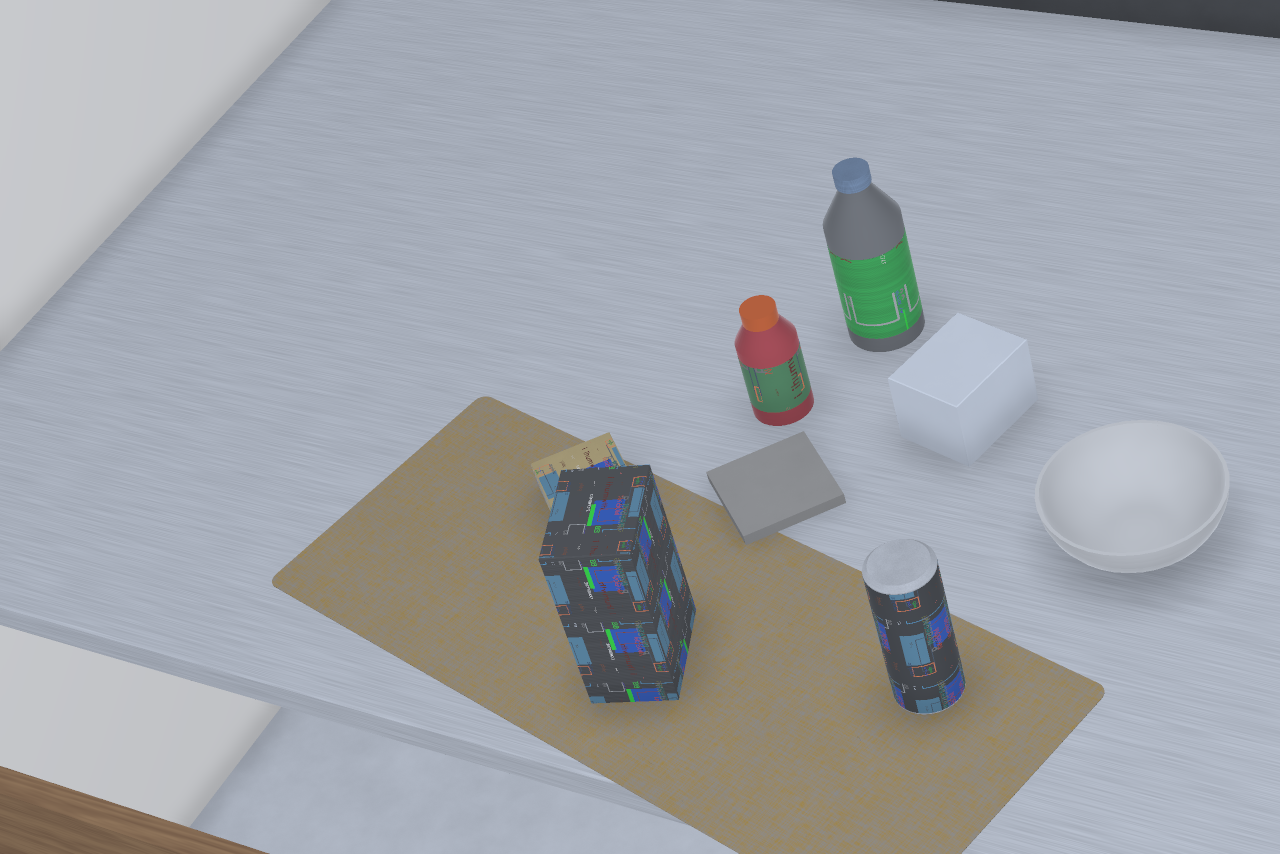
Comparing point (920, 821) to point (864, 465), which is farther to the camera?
point (864, 465)

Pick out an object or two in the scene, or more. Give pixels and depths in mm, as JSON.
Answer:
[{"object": "bottle", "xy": [772, 363], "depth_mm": 2210}, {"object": "can", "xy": [914, 625], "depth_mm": 1921}]

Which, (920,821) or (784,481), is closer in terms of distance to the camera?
(920,821)

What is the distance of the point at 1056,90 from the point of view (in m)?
2.501

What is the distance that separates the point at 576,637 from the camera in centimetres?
202.4

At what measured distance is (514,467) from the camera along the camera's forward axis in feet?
7.523

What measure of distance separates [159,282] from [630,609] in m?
0.808

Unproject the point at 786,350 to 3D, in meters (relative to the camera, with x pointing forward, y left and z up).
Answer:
(2.208, -0.117, 0.061)

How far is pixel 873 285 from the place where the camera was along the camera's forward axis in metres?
2.244

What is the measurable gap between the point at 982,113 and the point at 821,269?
0.240m

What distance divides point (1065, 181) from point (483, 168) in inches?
22.24

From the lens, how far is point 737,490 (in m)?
2.194

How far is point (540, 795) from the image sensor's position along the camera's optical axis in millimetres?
2876

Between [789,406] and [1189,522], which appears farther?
[789,406]

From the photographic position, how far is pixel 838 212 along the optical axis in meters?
2.219

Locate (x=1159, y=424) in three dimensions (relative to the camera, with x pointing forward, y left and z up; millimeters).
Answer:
(2079, -391, 2)

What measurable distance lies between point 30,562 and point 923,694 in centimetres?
82.0

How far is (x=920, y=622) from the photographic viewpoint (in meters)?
1.921
